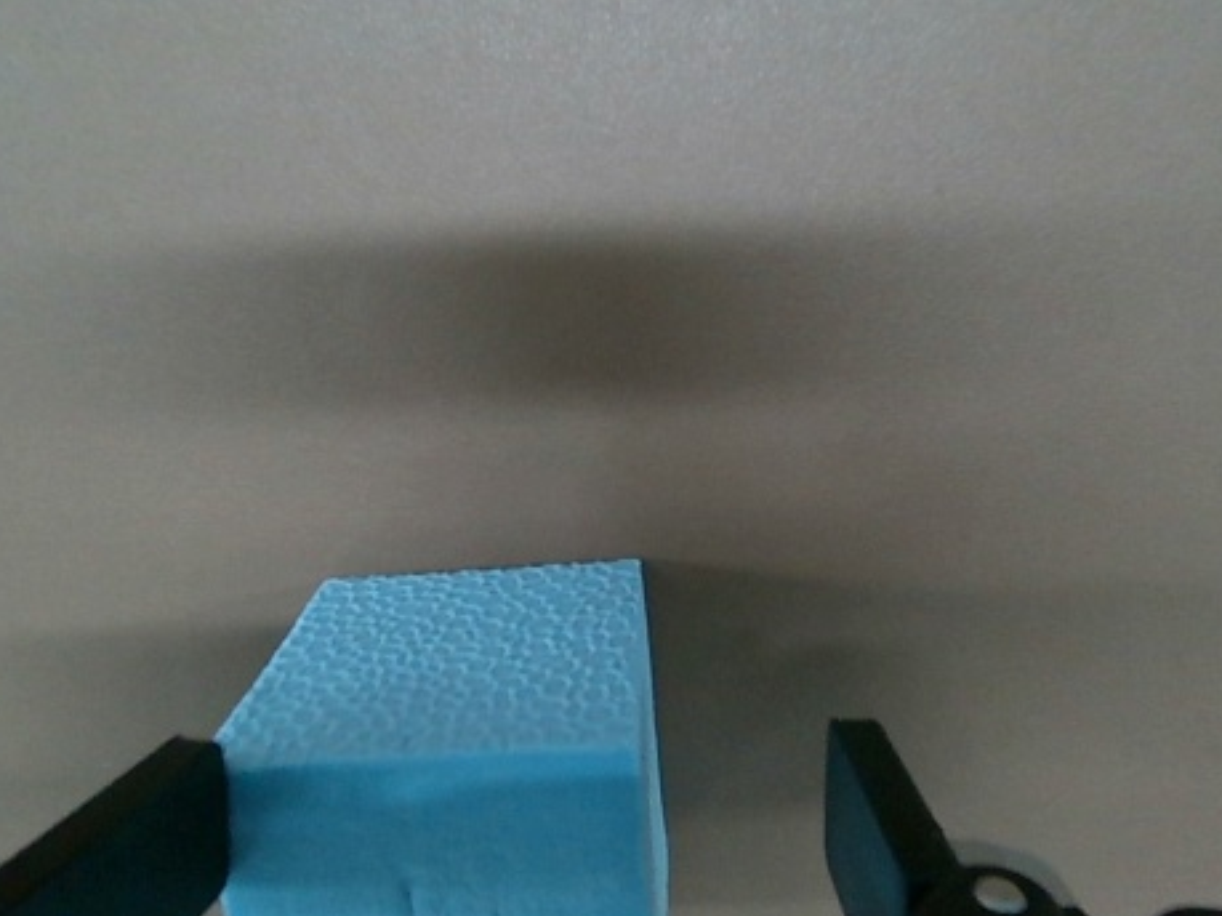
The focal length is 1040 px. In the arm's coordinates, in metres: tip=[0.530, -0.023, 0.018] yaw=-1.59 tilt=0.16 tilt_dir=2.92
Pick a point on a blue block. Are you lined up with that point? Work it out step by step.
Blue block: pixel (451, 792)
Spot straight below the gripper: (526, 739)
Offset right in the image: about -0.006 m
Offset up in the image: about 0.014 m (measured parallel to the ground, though from here the point appears below the landing spot)
Image right, in the arm's axes = (cos(yaw), sin(yaw)) = (cos(-1.59), sin(-1.59)) = (-0.019, -1.000)
Image up, in the arm's axes = (-sin(yaw), cos(yaw)) = (1.000, -0.019)
Move = offset right * image right + offset up * image up = -0.006 * (-0.019, -1.000) + 0.014 * (1.000, -0.019) = (0.014, 0.006) m
Goal = tip + move = (0.530, -0.023) + (0.014, 0.006) = (0.544, -0.017) m
Distance to move = sqrt(0.014^2 + 0.006^2) = 0.015 m
Lined up (within 0.02 m)? 0.015 < 0.02, so yes
